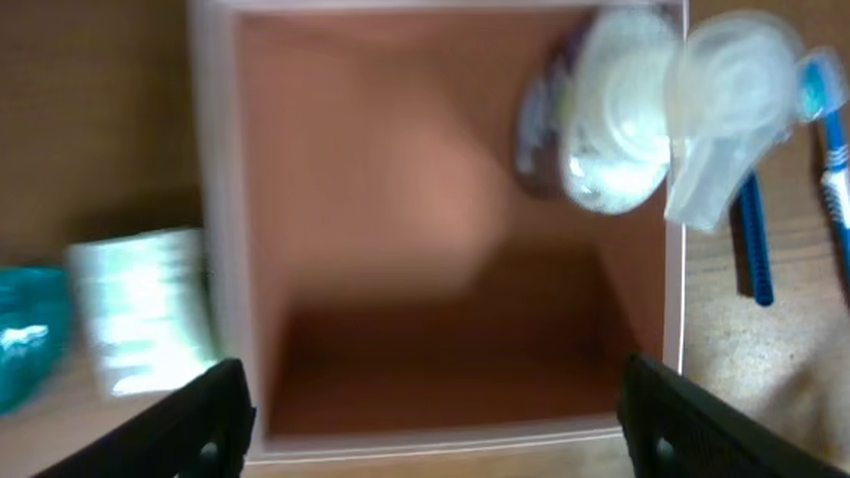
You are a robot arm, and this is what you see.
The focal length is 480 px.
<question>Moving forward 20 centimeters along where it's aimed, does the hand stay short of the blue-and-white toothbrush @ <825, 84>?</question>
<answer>Yes.</answer>
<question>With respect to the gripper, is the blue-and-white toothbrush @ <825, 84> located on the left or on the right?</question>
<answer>Right, as far as I can tell.</answer>
